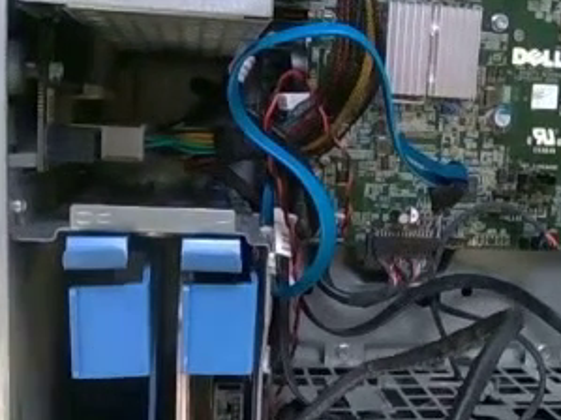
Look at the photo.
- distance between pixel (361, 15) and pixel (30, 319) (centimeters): 15.0
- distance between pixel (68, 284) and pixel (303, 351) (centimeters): 18.4
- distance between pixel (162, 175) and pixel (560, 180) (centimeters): 20.0
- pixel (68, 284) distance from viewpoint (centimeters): 20.1
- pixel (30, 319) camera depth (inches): 8.6
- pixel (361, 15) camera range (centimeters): 26.4
